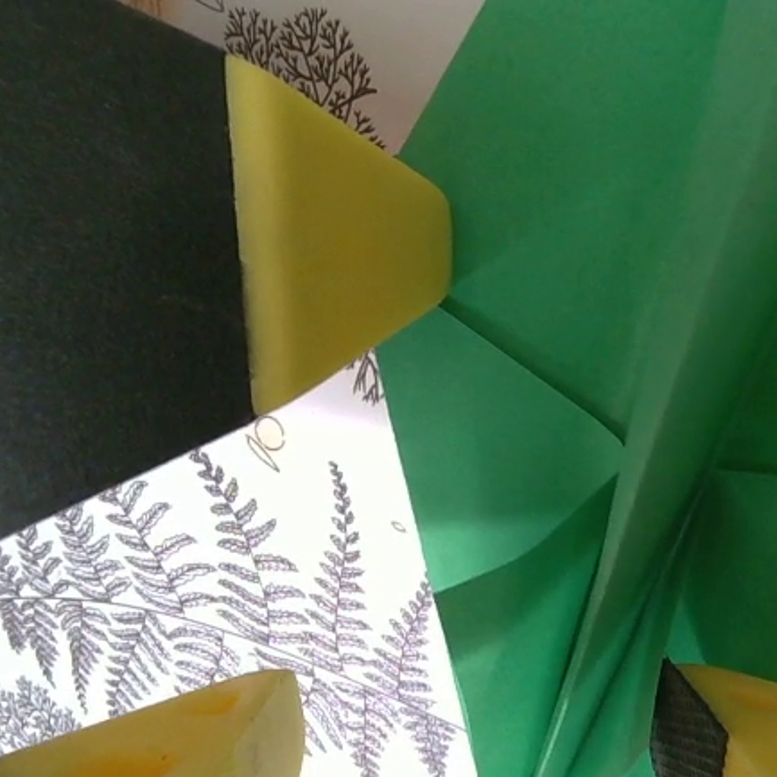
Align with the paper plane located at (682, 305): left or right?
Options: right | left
right
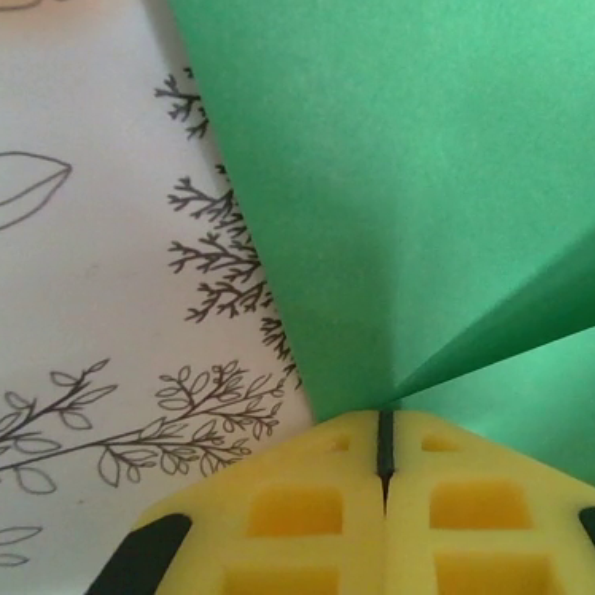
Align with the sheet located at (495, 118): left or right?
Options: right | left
right
